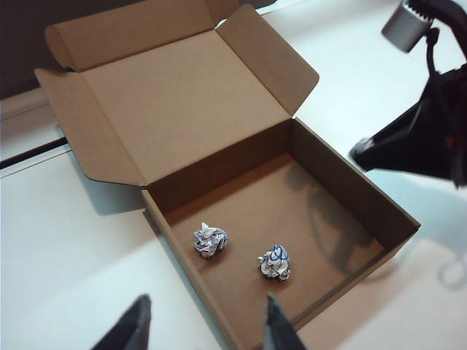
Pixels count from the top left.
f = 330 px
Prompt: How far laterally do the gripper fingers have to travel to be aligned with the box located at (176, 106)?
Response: Left 6.9 centimetres

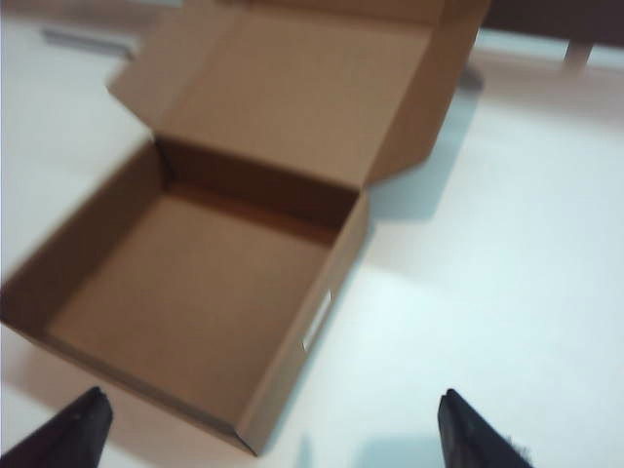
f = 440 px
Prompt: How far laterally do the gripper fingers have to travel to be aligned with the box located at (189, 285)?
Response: Left 9.9 centimetres

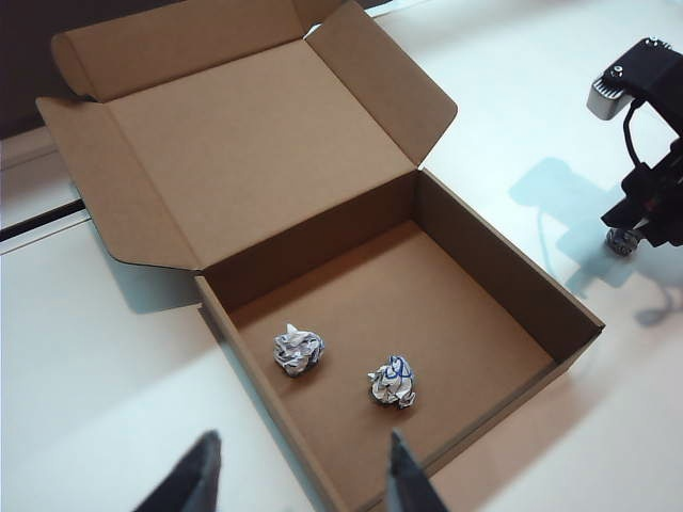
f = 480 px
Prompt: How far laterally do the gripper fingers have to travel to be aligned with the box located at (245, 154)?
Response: Left 7.8 centimetres

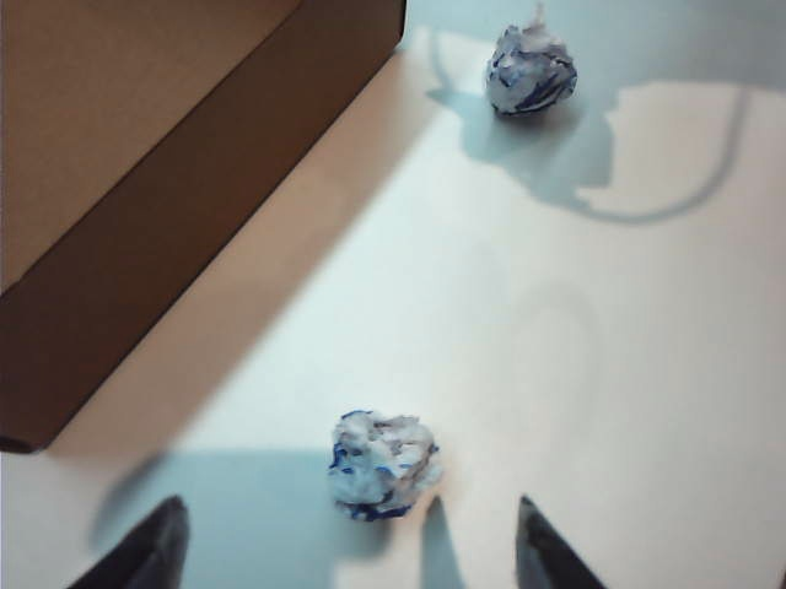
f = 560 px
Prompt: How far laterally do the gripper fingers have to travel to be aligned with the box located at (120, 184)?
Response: Left 6.1 centimetres

